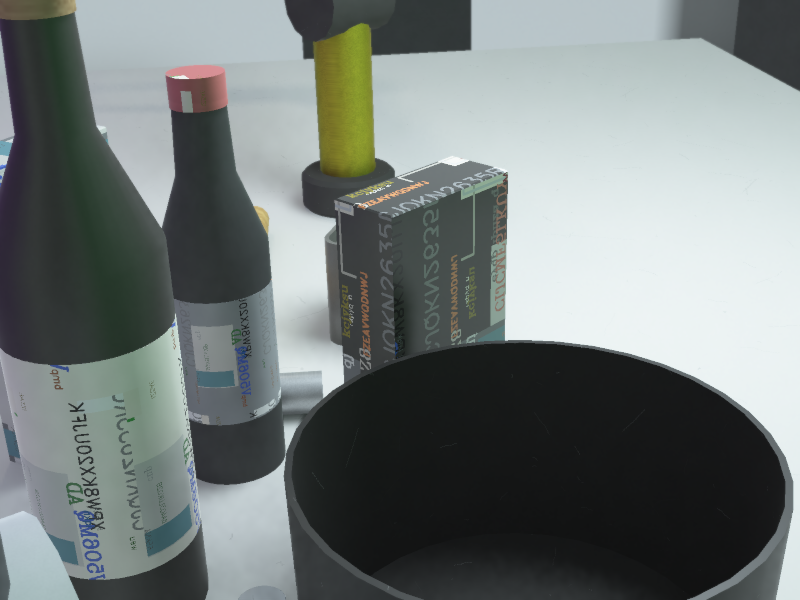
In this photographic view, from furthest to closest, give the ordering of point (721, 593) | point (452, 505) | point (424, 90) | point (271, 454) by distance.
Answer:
1. point (424, 90)
2. point (271, 454)
3. point (452, 505)
4. point (721, 593)

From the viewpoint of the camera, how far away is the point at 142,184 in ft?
3.619

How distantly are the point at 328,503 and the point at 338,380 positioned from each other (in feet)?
0.778

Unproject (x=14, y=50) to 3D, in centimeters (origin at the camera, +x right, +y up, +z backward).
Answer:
(-14.6, 9.5, -41.2)

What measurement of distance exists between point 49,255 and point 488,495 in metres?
0.256

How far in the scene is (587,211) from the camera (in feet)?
3.295

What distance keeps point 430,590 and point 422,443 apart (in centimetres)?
7.1

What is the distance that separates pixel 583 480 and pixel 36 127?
30.9 centimetres

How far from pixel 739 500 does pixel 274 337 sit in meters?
0.267

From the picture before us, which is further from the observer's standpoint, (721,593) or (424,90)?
(424,90)

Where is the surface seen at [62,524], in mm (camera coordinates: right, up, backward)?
(-149, -99, -479)

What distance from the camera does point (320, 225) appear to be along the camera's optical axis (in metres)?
0.988

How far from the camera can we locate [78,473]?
0.465 metres

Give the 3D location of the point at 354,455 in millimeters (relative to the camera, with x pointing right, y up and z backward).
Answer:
(-21, -73, -508)

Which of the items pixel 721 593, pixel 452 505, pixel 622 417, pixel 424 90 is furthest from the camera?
pixel 424 90

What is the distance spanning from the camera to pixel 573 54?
158.1 centimetres

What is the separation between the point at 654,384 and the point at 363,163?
54.2 cm

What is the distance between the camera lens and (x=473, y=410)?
1.767 ft

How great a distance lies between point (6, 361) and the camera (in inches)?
17.92

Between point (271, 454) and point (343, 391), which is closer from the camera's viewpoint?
point (343, 391)

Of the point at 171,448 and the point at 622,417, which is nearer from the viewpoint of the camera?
the point at 171,448

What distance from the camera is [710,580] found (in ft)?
1.658

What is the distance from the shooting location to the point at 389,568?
54.7 centimetres
